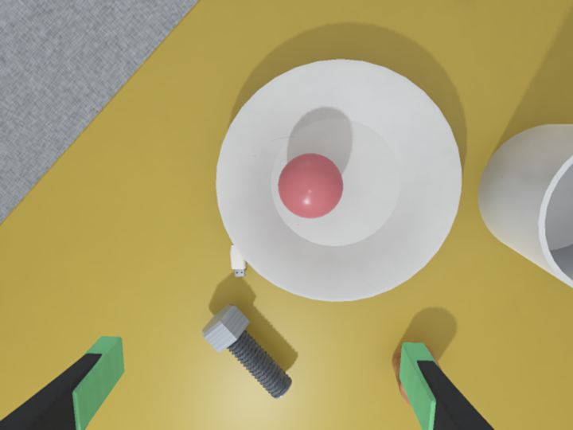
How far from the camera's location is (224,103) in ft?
0.922

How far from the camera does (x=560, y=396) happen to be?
30.9 centimetres

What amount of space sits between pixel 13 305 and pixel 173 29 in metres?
0.257

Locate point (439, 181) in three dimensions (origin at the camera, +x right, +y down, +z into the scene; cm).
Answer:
(10.1, -2.2, 26.4)

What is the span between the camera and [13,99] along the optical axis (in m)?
1.180

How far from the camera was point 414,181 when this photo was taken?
274mm

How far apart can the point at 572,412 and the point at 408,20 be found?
0.319m

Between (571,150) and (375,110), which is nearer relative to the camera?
(571,150)

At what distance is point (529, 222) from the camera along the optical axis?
212 mm

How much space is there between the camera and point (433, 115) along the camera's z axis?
25.1 centimetres

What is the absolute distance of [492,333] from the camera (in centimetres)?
30.2

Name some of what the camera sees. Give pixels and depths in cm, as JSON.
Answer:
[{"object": "bolt", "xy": [246, 349], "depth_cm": 29.7}, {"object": "ball", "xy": [310, 185], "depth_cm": 24.2}, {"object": "plug", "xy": [237, 262], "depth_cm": 29.8}, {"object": "plate", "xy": [375, 163], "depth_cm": 27.8}]

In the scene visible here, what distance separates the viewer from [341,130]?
0.901 ft

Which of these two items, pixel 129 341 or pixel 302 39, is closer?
pixel 302 39

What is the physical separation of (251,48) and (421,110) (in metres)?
0.120

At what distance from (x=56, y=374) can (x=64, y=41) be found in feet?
3.598

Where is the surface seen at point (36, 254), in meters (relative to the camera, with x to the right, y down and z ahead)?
(-0.199, 0.031, 0.319)
